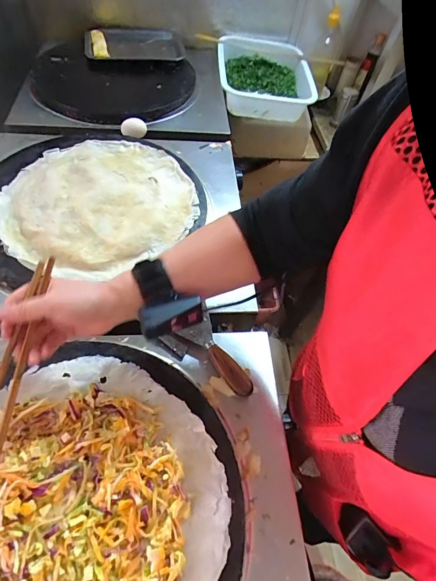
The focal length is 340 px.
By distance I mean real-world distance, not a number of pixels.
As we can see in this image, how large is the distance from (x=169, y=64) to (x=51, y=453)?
91.8cm

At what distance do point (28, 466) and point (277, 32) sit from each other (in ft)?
3.879

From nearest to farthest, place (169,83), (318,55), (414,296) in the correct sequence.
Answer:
1. (414,296)
2. (169,83)
3. (318,55)

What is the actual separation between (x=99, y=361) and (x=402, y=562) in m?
0.444

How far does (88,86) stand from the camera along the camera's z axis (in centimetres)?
79.0

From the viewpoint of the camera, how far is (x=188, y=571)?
34.1cm

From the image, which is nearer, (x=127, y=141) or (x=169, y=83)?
(x=127, y=141)

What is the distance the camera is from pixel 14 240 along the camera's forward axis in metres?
0.530

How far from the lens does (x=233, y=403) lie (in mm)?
469

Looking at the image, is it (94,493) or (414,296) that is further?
(94,493)

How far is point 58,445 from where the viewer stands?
38.4 centimetres

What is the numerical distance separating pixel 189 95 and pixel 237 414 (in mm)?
765

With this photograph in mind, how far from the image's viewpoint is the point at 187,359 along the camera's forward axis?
0.500m

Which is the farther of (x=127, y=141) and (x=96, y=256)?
(x=127, y=141)

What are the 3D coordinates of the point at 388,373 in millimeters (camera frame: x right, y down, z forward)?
(131, 63, 263)

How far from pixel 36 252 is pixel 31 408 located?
0.773ft

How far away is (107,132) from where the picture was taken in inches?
29.04

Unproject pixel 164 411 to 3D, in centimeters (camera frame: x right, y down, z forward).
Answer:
(-6.6, 15.0, 42.7)

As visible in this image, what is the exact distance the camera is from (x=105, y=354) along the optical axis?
465mm

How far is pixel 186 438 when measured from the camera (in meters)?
0.411

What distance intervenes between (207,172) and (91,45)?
22.43 inches

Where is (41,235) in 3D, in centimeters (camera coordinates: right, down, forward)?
(-27.2, -8.5, 52.9)

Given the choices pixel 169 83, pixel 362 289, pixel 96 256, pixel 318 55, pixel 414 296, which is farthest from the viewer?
pixel 318 55
